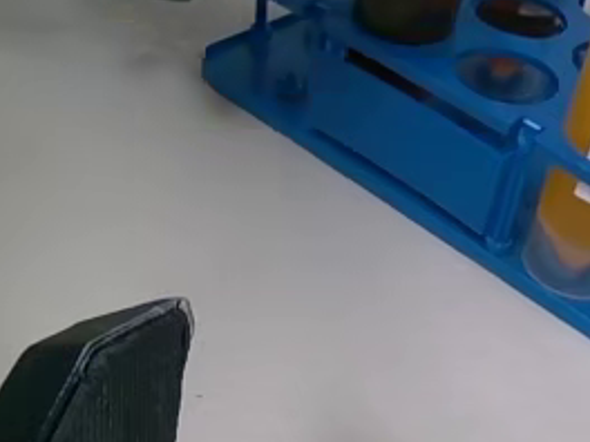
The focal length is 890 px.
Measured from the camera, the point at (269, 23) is 11 inches away.
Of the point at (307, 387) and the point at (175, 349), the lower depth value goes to the point at (175, 349).
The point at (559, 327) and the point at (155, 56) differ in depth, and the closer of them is the point at (559, 327).
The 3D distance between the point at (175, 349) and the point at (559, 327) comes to 6 inches.
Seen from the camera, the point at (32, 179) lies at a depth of 10 inches.
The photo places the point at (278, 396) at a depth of 8 inches.
